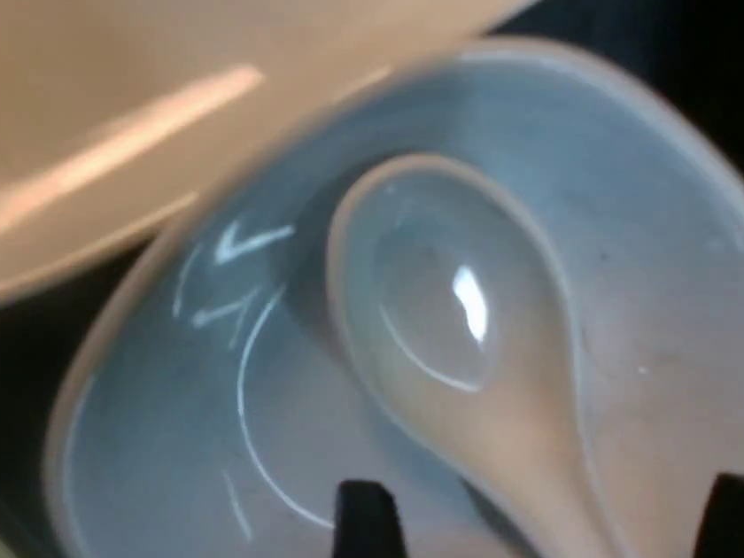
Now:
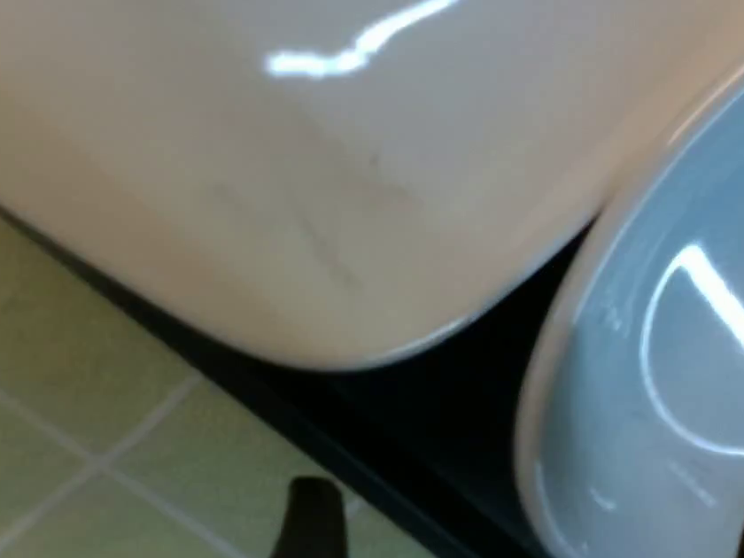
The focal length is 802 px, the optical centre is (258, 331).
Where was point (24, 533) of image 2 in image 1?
out of view
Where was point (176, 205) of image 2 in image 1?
out of view
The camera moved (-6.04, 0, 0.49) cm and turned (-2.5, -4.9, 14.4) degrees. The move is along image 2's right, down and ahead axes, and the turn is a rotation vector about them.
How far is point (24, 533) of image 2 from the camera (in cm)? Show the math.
Match in image 1: out of view, so can't triangulate
Depth ≈ 16.5 cm
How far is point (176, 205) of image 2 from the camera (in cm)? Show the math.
Match in image 1: out of view, so can't triangulate
Depth ≈ 12.5 cm
